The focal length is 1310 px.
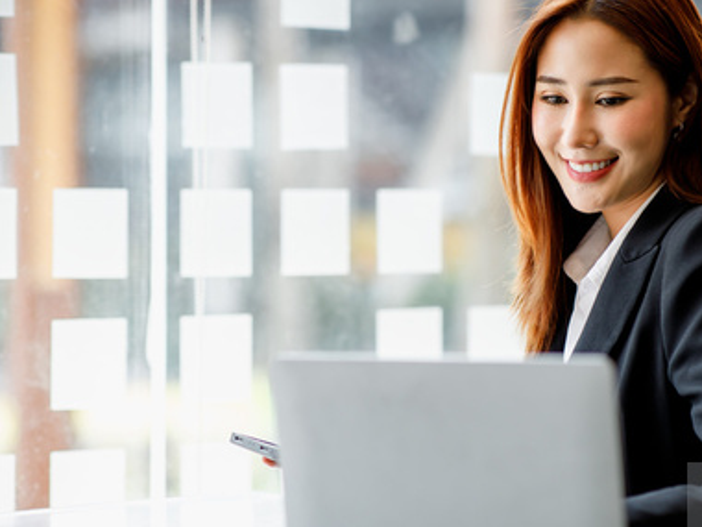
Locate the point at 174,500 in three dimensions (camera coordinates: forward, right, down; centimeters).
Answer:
(206, -28, 37)

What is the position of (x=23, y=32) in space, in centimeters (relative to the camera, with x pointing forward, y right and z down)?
(323, -80, -56)

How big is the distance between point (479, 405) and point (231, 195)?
2.47 m

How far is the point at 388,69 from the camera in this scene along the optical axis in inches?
144

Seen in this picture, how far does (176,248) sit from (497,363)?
2437mm

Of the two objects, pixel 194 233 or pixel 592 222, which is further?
pixel 194 233

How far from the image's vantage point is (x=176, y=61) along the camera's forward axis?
11.2 ft

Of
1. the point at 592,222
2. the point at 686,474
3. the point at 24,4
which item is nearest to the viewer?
the point at 686,474

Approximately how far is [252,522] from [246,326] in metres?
1.73

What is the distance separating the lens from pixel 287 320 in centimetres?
356

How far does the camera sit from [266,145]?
138 inches

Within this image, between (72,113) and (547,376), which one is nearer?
(547,376)

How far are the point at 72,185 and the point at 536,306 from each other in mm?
1634

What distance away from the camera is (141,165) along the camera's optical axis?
11.1 ft

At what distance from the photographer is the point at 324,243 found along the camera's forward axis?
3561mm

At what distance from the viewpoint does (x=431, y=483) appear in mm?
1066

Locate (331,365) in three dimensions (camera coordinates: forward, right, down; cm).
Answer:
(109, -2, 8)

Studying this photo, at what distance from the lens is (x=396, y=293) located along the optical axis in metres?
3.66

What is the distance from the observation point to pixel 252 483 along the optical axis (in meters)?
3.62

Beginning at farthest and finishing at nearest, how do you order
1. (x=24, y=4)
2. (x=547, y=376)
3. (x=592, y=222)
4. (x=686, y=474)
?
(x=24, y=4) > (x=592, y=222) > (x=686, y=474) > (x=547, y=376)

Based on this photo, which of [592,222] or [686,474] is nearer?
[686,474]

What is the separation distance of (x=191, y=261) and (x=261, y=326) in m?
0.27

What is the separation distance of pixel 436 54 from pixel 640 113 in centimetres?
201
